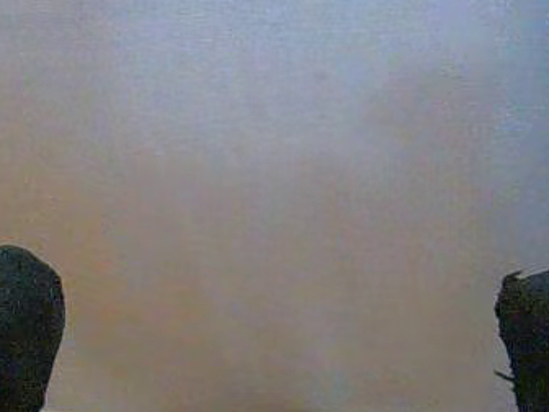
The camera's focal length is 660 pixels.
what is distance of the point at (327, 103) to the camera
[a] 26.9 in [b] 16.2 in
b
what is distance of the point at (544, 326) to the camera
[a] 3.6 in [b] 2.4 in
a
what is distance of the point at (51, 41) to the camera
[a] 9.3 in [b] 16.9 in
b
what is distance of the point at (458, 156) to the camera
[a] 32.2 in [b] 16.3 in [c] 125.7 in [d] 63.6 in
b
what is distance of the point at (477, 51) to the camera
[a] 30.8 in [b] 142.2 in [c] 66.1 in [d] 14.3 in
d
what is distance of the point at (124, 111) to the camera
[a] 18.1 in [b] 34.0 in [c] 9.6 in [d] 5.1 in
a
